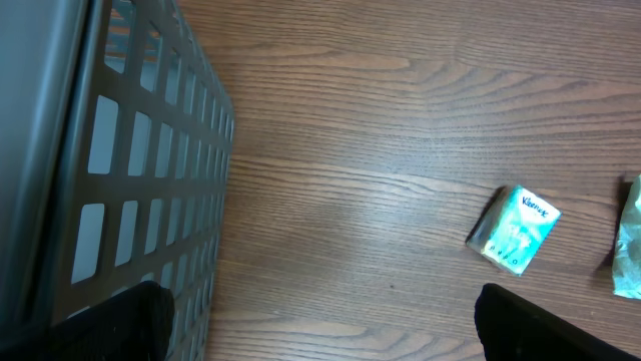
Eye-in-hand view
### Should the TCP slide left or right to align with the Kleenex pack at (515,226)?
right

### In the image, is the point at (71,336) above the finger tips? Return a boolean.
false

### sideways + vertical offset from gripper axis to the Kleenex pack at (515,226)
right 184 mm; down 101 mm

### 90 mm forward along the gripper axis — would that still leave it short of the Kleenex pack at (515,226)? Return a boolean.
true

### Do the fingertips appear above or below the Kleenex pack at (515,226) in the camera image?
below

